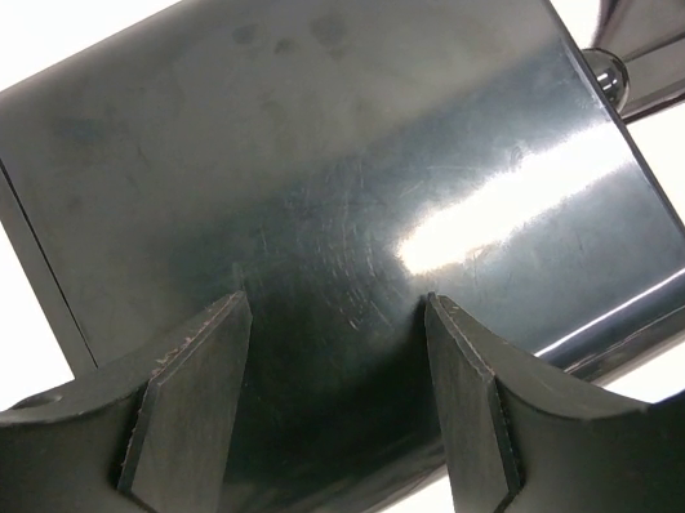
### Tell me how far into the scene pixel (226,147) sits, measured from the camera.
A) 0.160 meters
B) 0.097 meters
A

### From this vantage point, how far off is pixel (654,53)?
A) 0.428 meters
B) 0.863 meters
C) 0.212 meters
C

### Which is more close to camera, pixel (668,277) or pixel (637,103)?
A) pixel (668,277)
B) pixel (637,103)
A

